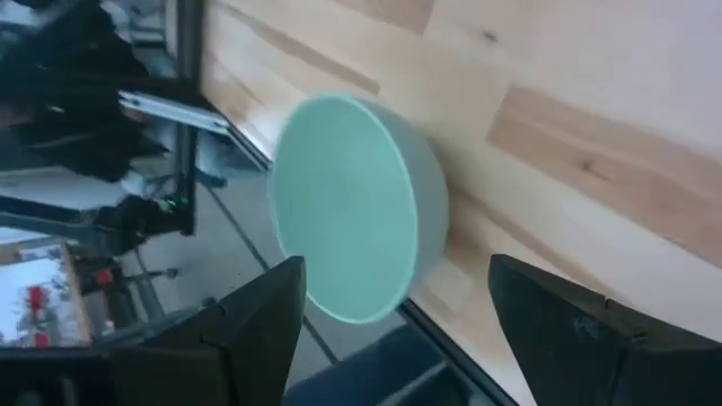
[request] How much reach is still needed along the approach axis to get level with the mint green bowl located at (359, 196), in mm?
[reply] 178 millimetres
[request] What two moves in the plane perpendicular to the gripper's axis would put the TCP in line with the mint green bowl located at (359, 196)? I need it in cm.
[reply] 1.2 centimetres to the left, then 4.0 centimetres down
